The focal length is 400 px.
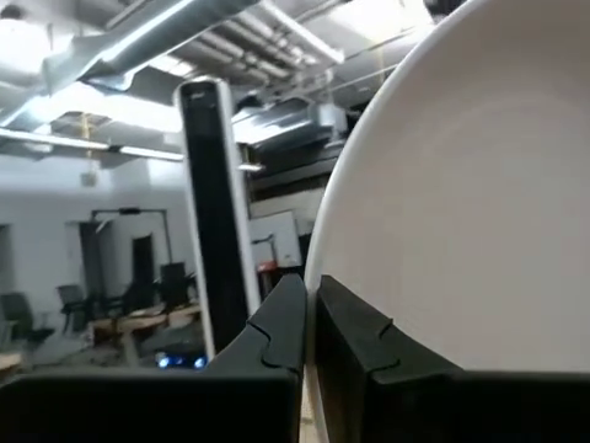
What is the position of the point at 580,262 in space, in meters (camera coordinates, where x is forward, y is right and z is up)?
(0.155, 0.107, -0.016)

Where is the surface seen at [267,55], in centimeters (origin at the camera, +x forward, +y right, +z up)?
(376.5, -26.8, 156.5)

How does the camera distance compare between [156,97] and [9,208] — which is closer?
[156,97]

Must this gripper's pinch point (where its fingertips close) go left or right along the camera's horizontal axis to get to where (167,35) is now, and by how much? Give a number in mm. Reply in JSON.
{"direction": "left", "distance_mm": 817}

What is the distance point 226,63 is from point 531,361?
3.912m

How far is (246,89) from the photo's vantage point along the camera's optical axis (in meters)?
4.125

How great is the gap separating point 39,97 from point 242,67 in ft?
5.835

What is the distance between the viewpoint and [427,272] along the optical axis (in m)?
0.138

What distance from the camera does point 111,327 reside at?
3192 millimetres

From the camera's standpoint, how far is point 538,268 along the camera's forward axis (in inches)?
5.97

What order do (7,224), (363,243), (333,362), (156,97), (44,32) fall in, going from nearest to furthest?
1. (333,362)
2. (363,243)
3. (44,32)
4. (156,97)
5. (7,224)

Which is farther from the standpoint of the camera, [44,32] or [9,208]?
[9,208]

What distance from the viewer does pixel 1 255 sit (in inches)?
163.18

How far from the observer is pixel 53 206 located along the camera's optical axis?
4.442 meters

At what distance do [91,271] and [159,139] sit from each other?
1.606 meters

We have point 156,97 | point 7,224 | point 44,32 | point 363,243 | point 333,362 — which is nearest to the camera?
point 333,362

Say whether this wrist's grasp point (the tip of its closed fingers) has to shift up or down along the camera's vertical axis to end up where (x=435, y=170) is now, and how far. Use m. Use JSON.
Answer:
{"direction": "up", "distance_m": 0.037}

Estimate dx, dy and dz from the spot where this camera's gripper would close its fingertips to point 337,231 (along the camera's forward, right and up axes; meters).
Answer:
(0.008, 0.009, 0.017)

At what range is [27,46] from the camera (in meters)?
2.891

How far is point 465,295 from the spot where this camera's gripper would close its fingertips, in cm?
6.6

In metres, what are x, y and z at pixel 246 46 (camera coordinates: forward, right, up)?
(3.544, -0.439, 1.567)

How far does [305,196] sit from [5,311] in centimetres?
360.2

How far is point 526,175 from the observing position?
146 millimetres

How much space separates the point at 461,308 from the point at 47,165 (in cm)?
526.6

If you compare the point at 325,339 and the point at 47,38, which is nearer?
the point at 325,339

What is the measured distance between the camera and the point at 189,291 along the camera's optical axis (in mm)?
3542

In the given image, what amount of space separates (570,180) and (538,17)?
59 mm
